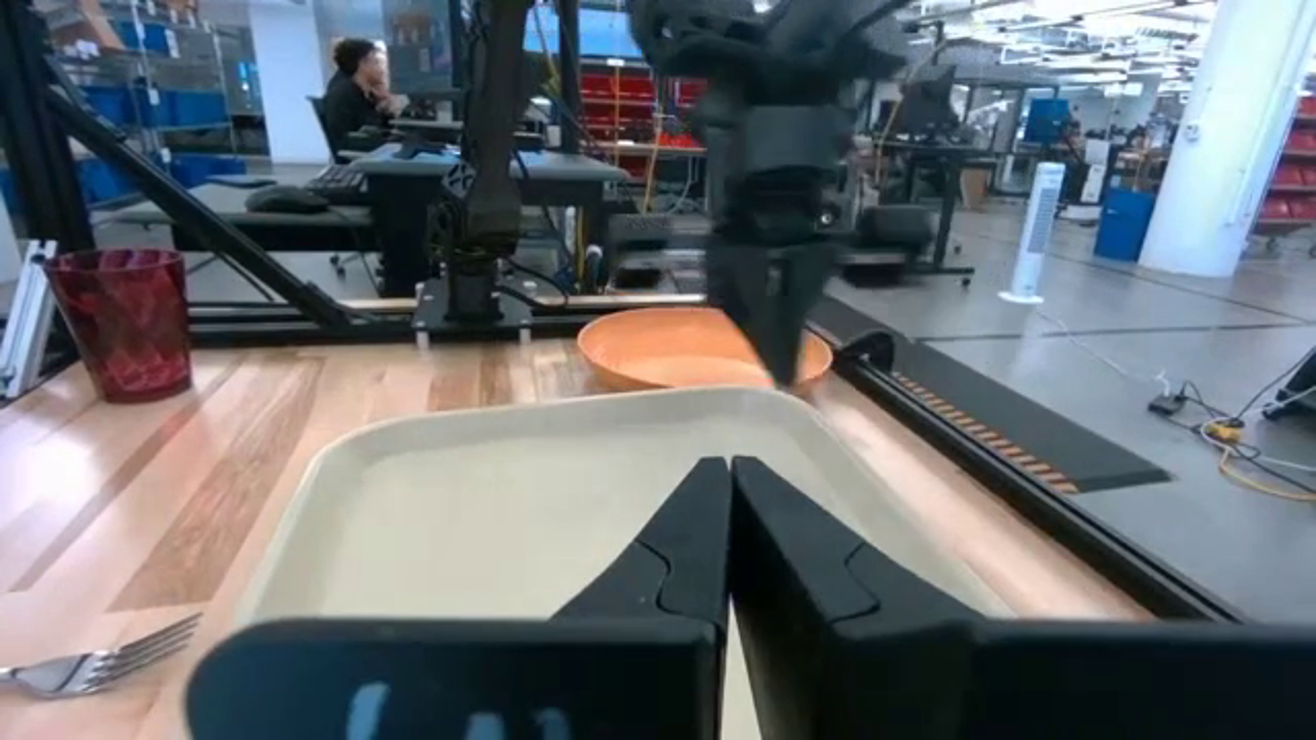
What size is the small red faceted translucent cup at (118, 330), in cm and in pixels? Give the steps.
True size ≈ 13.0 cm
Edge pixels: (113, 252), (123, 402)
Size in pixels = √((123 - 113)² + (402 - 252)²) = 150 px
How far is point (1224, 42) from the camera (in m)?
4.49
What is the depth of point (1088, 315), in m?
4.25
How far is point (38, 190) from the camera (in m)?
0.59
